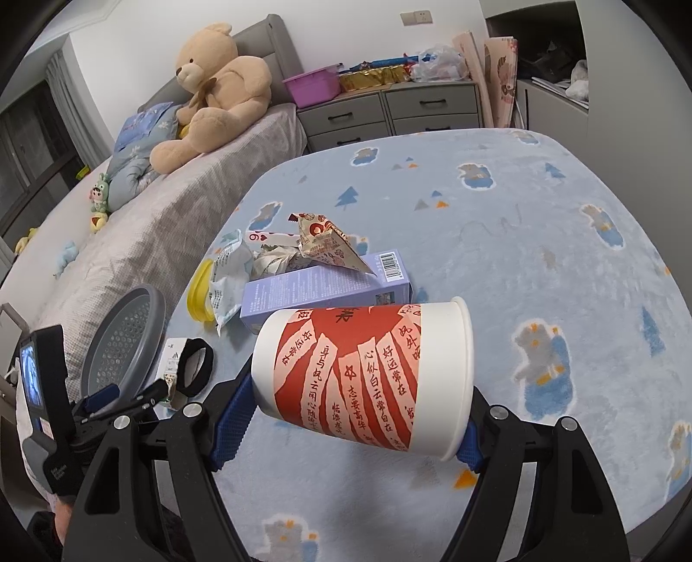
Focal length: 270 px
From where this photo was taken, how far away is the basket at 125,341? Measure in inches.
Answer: 16.1 inches
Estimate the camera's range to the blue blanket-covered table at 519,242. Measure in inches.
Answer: 9.4 inches
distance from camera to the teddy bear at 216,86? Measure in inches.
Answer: 37.8 inches
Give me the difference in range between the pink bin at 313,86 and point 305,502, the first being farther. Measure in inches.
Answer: 35.0 inches
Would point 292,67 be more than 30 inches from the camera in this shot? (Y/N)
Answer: Y
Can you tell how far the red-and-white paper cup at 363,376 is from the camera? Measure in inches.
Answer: 3.3 inches
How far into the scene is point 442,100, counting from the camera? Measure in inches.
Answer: 38.5 inches
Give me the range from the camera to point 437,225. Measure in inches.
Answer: 11.4 inches
